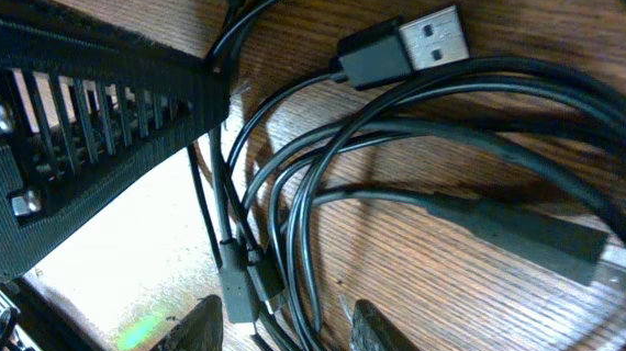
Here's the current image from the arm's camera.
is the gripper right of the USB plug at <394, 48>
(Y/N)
N
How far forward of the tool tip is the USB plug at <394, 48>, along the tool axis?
It's 2.0 cm.
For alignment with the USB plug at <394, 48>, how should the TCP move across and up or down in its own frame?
Shift 2.5 cm to the right and 6.5 cm up.
